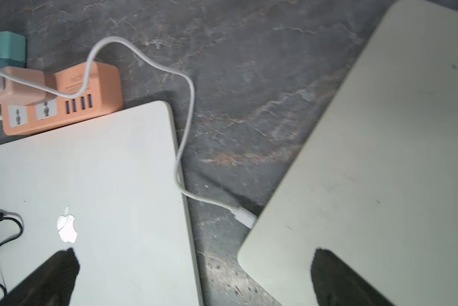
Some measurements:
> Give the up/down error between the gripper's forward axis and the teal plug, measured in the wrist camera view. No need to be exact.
Roughly 0.03 m up.
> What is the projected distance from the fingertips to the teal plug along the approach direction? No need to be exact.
0.25 m forward.
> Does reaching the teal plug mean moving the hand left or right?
Looks like left.
